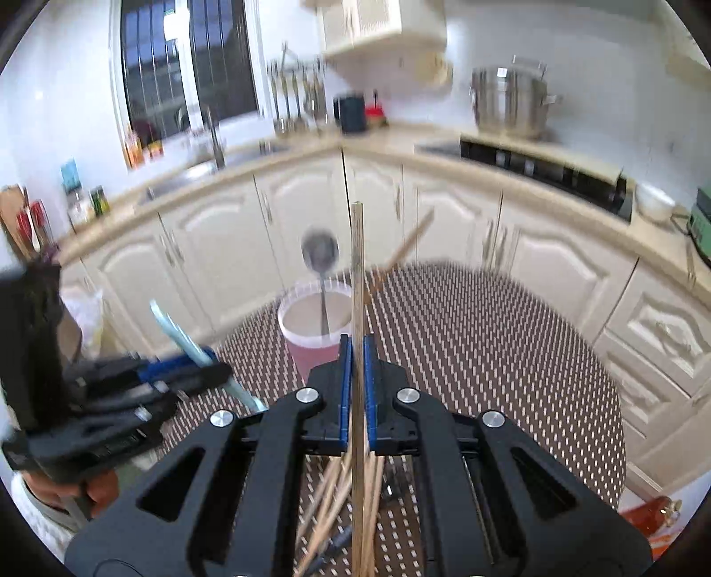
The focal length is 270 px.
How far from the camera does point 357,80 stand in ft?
5.044

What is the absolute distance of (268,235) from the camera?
3.813 feet

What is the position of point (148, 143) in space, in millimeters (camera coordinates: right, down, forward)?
(-1215, -757, 1111)

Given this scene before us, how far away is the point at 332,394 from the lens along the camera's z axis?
8.3 cm

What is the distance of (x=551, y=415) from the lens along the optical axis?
22.0 centimetres

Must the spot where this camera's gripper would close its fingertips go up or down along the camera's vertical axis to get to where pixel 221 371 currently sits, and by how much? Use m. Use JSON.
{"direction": "down", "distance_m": 0.022}

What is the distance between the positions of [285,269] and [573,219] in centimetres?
118.5

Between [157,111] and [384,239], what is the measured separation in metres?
1.504

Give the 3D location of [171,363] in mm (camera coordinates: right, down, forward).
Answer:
(-122, 59, 143)

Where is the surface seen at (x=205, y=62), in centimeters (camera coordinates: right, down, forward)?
(-88.6, -123.3, 105.4)

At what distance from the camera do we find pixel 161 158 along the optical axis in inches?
45.15

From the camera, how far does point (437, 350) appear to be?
32.4 cm

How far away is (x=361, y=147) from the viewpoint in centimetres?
105.1

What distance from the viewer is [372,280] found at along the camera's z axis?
0.450 metres

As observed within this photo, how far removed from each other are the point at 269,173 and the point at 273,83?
0.764 metres

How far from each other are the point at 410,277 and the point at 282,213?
2.831ft

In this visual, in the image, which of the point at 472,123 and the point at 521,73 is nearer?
the point at 521,73

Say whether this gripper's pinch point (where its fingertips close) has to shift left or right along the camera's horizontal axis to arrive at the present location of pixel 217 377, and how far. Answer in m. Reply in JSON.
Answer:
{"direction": "left", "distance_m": 0.084}

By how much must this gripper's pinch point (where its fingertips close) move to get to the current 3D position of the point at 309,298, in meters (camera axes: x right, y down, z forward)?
(-0.051, -0.012, 0.150)

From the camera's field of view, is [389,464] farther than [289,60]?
No

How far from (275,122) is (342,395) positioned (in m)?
1.710

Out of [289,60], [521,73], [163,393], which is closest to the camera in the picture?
[163,393]

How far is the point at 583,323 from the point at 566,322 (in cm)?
35.1

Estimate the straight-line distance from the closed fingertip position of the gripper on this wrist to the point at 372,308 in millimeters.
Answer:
271

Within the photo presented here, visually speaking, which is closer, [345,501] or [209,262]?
[345,501]

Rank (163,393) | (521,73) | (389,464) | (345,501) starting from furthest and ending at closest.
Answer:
(521,73), (389,464), (345,501), (163,393)

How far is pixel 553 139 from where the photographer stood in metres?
0.816
